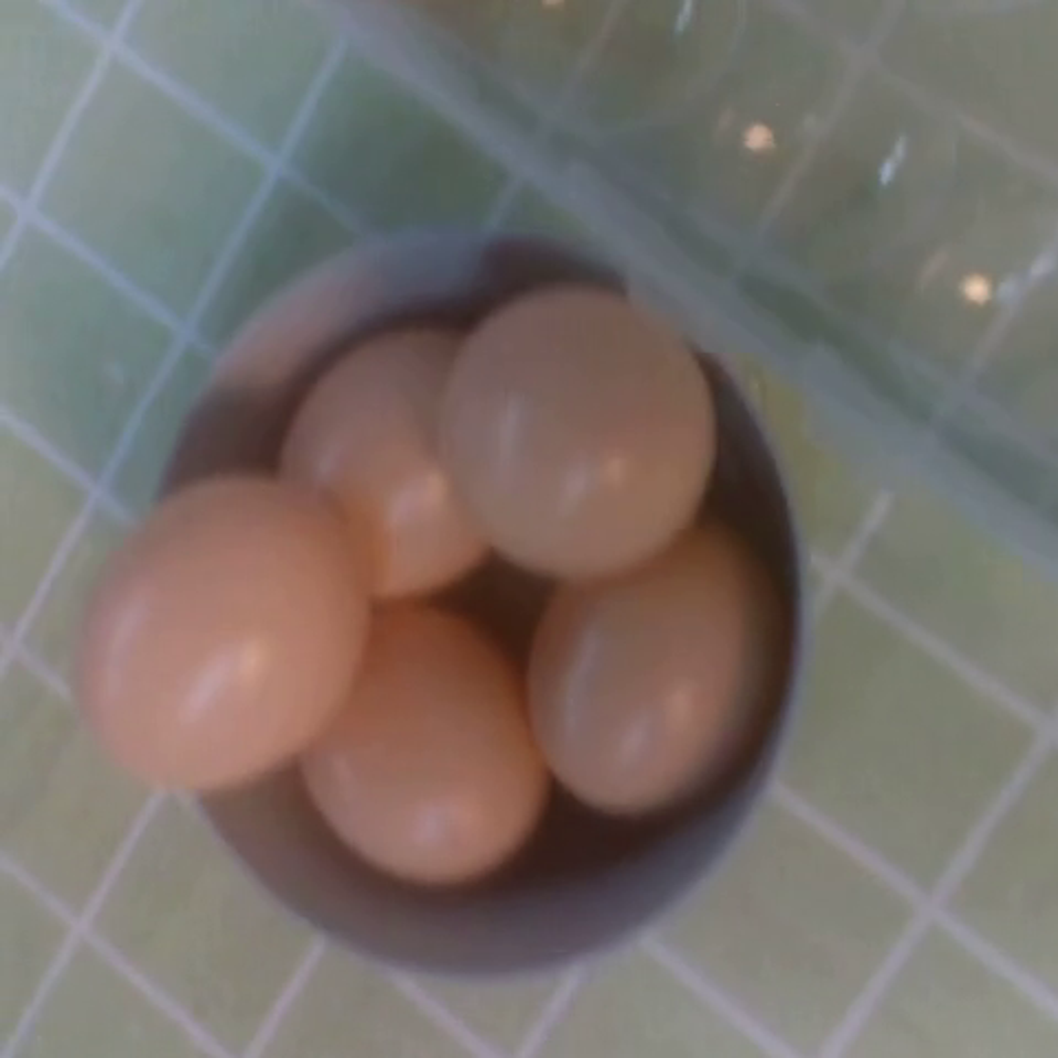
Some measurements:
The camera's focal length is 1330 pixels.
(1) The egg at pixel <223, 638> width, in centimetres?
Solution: 5.1 centimetres
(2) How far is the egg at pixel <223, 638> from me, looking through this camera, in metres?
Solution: 0.203 metres
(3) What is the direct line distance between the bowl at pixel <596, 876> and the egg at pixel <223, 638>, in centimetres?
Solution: 7.5 centimetres
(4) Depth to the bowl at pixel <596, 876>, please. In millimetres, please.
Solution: 232 millimetres
